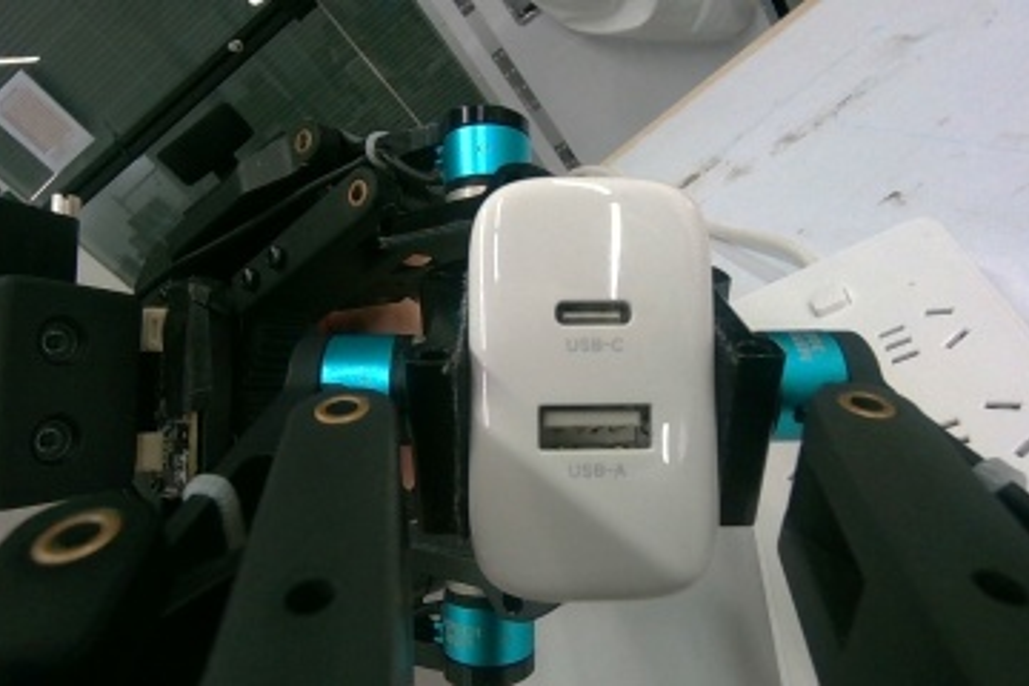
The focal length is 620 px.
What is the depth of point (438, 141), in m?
0.12
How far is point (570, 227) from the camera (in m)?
0.09
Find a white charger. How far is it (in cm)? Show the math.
Location: (590, 307)
Edges: (593, 178), (593, 598)
Size in pixels = 598 − 178 = 420 px
Physical size ≈ 5.6 cm
Depth = focal length × physical size / size in pixels = 620 × 5.6 / 420 = 8.3 cm
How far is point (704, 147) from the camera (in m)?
0.47
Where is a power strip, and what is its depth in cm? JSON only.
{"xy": [901, 292], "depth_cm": 20.7}
